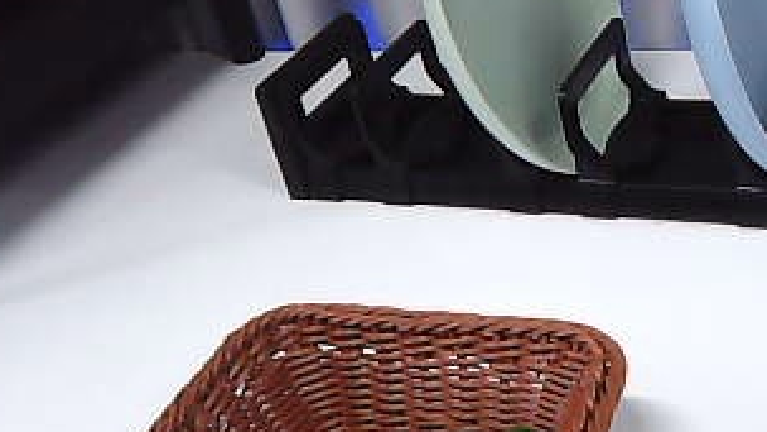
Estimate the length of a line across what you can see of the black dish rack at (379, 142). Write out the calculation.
Actual size ≈ 11.7 cm
Opposite edges: (603, 28), (606, 215)
Size in pixels = sqrt((606 - 603)^2 + (215 - 28)^2) = 187 px
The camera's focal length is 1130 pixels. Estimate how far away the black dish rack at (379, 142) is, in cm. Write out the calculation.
Depth = focal length * actual size / size in pixels = 1130 * 11.7 / 187 = 70.7 cm
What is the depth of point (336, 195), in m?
0.760
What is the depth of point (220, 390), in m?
0.515
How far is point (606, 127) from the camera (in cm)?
72.3
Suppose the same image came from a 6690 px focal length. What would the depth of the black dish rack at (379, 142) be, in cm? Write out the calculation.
Depth = focal length * actual size / size in pixels = 6690 * 11.7 / 187 = 418.6 cm
